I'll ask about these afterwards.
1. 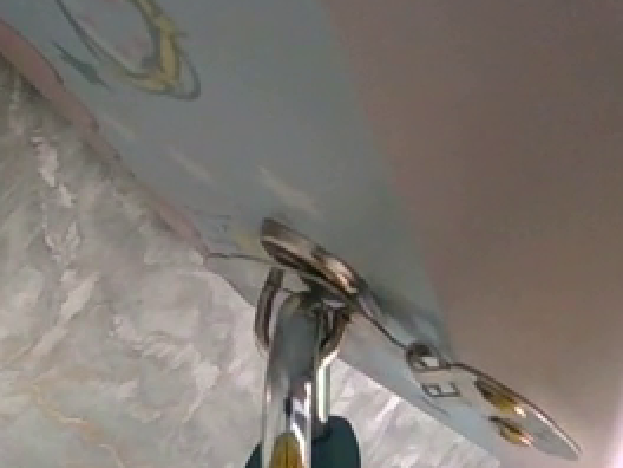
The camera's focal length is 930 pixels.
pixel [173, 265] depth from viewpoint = 18 cm
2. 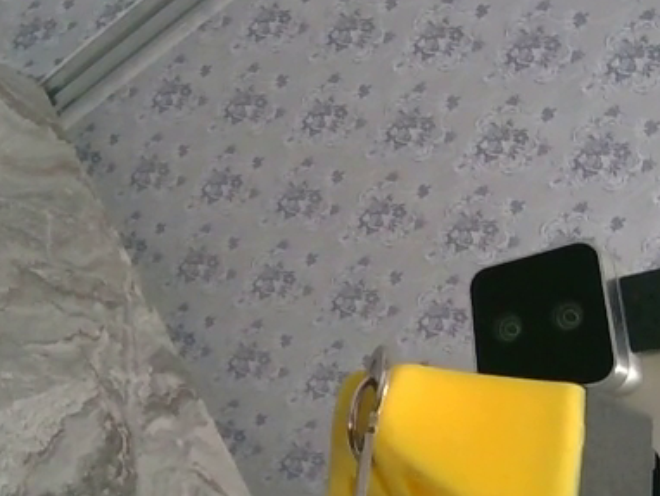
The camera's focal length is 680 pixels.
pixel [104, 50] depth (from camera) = 73 cm
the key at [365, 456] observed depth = 11 cm
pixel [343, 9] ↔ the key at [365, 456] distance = 64 cm
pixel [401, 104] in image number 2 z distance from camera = 67 cm
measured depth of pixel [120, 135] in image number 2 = 75 cm
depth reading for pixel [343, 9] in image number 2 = 69 cm
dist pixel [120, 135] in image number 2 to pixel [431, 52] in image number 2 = 35 cm
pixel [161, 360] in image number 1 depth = 19 cm
